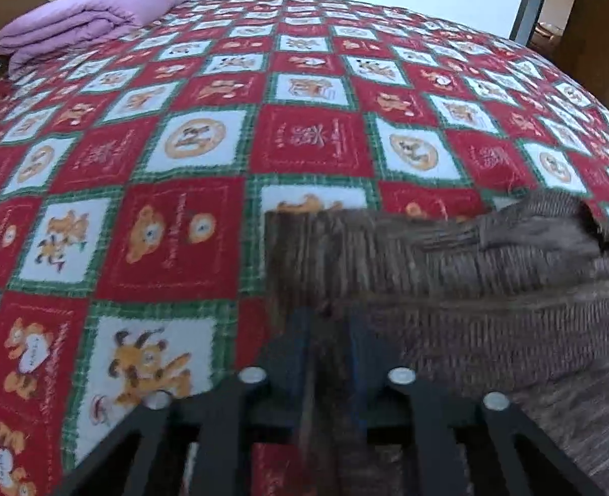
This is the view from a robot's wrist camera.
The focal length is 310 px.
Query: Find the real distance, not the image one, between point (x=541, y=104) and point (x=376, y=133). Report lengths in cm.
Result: approx. 41.0 cm
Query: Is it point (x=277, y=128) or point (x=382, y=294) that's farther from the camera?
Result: point (x=277, y=128)
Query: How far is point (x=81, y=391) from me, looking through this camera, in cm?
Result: approx. 12.2 cm
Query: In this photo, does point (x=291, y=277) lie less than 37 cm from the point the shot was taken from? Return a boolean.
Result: true
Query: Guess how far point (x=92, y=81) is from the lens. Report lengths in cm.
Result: approx. 33.7 cm
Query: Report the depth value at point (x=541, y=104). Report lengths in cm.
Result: approx. 39.2 cm
